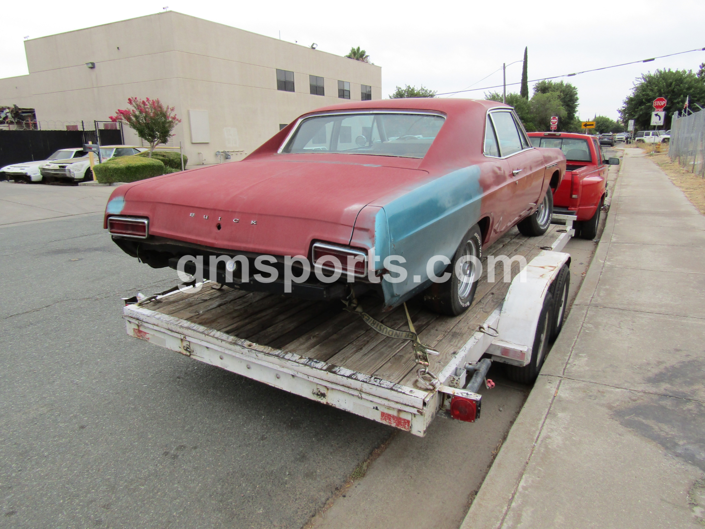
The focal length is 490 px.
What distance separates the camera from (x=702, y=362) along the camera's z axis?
362cm

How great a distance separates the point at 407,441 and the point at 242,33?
2951cm

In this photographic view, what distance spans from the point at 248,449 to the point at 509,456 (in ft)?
4.76

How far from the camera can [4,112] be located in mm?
31141

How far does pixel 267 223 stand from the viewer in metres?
2.47

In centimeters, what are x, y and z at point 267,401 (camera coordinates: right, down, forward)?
(-57, 93, 329)

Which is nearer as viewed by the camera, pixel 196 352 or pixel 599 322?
pixel 196 352

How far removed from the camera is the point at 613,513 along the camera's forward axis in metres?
2.21

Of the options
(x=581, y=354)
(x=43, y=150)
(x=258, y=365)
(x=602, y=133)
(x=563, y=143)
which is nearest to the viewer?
(x=258, y=365)

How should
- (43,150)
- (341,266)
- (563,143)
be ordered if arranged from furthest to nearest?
1. (43,150)
2. (563,143)
3. (341,266)

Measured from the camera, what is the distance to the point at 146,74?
83.2ft

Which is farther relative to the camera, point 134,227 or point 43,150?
point 43,150

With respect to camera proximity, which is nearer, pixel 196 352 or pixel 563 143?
pixel 196 352

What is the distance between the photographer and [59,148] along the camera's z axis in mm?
23609

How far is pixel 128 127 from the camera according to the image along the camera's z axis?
26312mm

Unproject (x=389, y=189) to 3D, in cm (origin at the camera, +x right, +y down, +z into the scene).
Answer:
(19, -40, 255)

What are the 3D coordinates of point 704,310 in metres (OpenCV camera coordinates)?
(3.33, 0.44, 4.59)

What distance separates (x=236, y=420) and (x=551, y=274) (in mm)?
2454

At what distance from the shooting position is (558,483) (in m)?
2.41

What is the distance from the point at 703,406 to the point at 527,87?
65683mm

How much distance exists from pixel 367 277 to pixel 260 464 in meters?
1.23

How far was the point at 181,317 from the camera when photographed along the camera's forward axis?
3.26m

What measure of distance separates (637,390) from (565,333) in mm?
936
